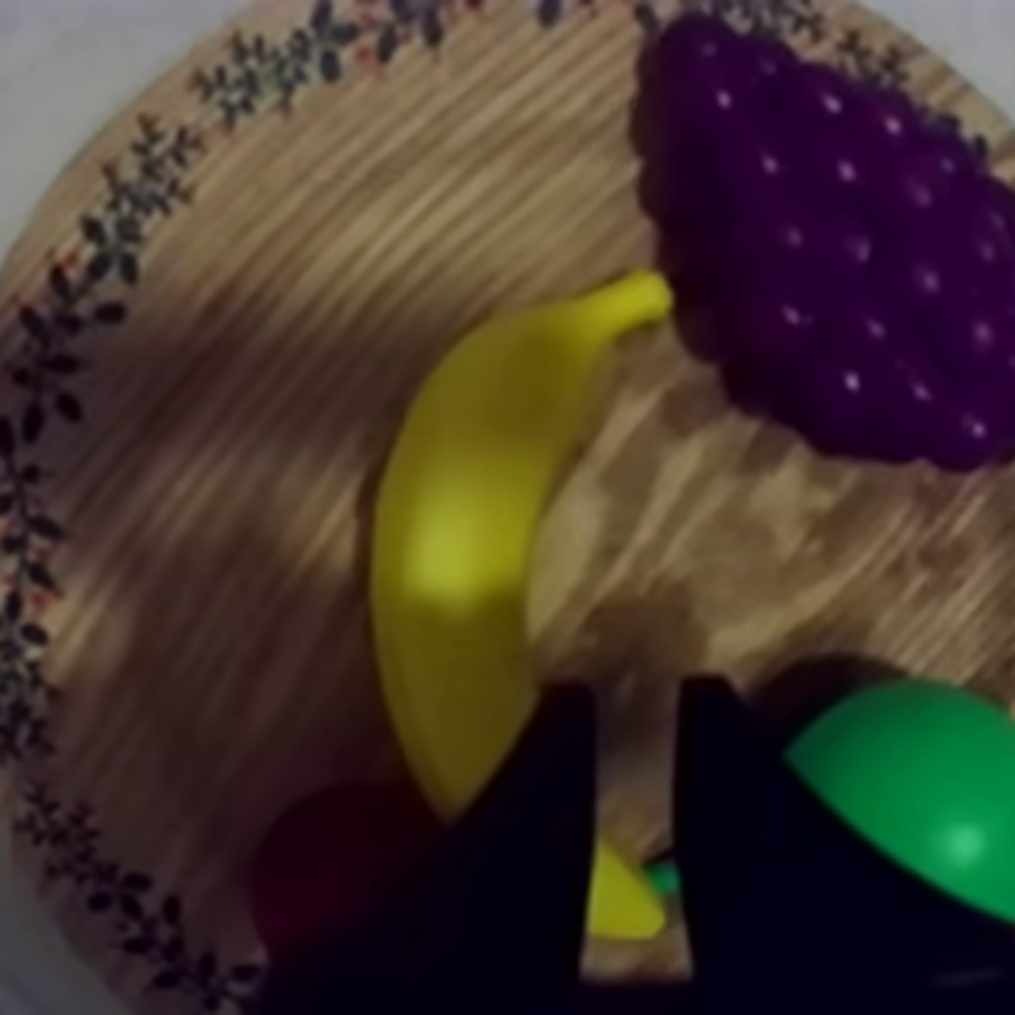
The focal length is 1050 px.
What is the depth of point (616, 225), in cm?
25.1
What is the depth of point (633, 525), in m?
0.255
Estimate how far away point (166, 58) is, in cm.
23.3
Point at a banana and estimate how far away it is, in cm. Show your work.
Position in the image: (498, 411)
Edge pixels: (404, 748), (556, 307)
Span in pixels = sqrt((556 - 404)^2 + (748 - 307)^2) = 466 px
Actual span: about 10.4 cm
Distance from the camera = focal length * actual span / span in pixels = 1050 * 10.4 / 466 = 23.4 cm
